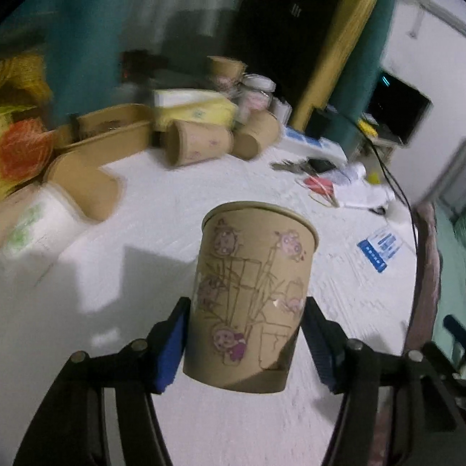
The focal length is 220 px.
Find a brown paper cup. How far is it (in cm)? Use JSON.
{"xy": [256, 250], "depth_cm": 9.1}
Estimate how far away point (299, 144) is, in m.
0.396
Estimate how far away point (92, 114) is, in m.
0.264
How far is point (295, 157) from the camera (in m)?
0.399
